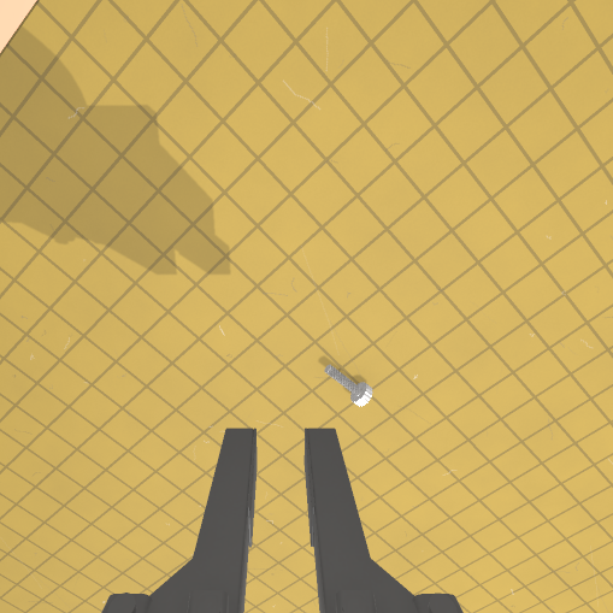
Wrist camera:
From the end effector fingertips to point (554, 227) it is 160 millimeters.
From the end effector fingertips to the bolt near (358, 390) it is 95 millimeters.
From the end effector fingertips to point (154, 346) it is 110 millimeters.
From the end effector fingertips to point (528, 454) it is 187 millimeters.
